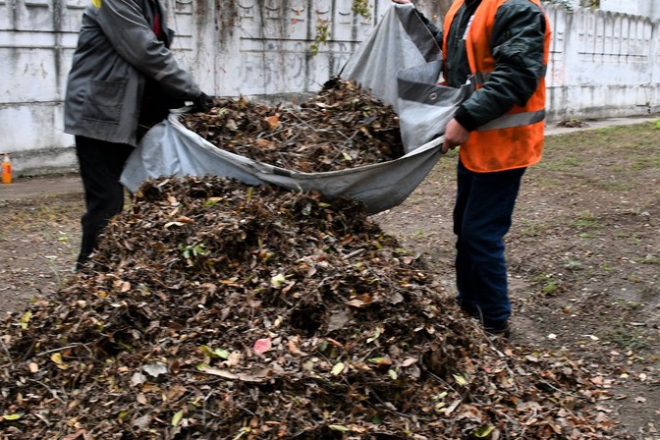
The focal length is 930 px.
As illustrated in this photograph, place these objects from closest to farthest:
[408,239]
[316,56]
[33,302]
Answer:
[33,302]
[408,239]
[316,56]

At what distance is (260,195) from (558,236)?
3875 millimetres

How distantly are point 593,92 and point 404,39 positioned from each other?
1651 centimetres

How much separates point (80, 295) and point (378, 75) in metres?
2.00

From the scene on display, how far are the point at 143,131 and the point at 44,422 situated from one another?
1.88m

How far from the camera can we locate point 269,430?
348 centimetres

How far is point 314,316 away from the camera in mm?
3947

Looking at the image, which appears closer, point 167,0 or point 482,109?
point 482,109

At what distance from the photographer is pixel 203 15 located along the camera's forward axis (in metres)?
11.4

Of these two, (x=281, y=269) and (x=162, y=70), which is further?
(x=162, y=70)

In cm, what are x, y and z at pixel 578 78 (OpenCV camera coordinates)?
(530, -303, 1979)

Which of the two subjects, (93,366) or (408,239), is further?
(408,239)

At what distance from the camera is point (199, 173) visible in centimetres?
462

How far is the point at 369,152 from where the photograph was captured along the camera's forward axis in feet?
15.8

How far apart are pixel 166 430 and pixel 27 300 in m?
2.48

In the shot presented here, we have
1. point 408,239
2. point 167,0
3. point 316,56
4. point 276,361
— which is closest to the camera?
point 276,361

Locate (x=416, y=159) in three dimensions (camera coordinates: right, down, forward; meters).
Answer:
(0.43, -0.30, 4.65)

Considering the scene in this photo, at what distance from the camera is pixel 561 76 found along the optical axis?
19.1 m

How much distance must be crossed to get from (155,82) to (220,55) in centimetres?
682

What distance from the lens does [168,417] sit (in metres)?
3.58

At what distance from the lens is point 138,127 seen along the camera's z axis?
503 centimetres

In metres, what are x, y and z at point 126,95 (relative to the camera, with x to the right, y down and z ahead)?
(-1.08, -0.66, 4.90)

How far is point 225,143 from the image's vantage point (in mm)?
4685
